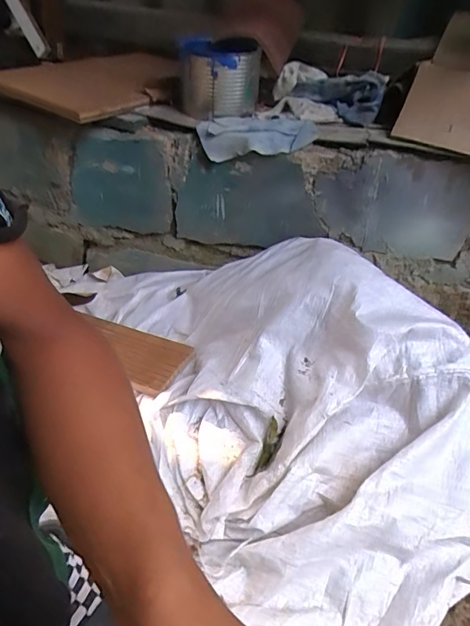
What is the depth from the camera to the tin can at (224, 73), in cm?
82.8
